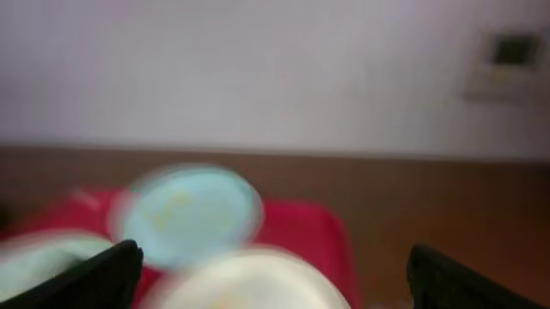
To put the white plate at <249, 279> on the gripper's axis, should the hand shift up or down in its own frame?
Move down.
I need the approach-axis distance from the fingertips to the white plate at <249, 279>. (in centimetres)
Close to 14.6 centimetres.
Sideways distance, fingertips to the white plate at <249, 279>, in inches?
My estimate is 1.0 inches left.
